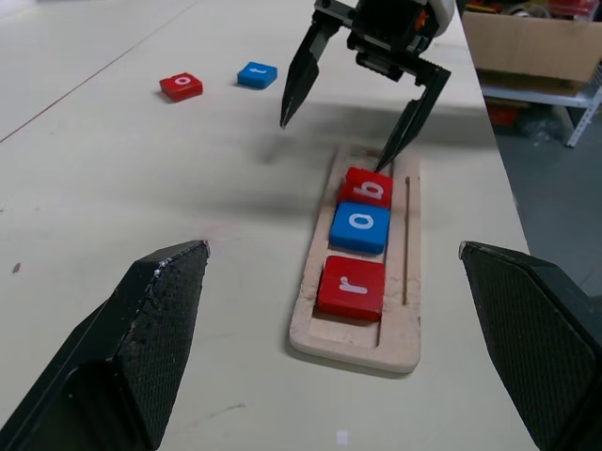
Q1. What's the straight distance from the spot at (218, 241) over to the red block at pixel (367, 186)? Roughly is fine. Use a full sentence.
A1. Measured point to point, the spot at (218, 241) and the red block at pixel (367, 186) are 0.10 metres apart.

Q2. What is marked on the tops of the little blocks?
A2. Each one has a white lowercase letter on it.

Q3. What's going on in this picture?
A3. A black gripper hovers over a wooden tray of colored blocks on a pale tabletop, with another gripper's fingers framing the view.

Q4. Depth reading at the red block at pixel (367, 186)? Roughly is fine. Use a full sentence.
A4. The distance from the camera to the red block at pixel (367, 186) is 0.25 metres.

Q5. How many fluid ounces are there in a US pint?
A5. There are 16 US fluid ounces in a US pint.

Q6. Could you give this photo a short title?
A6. Robot grippers and letter blocks

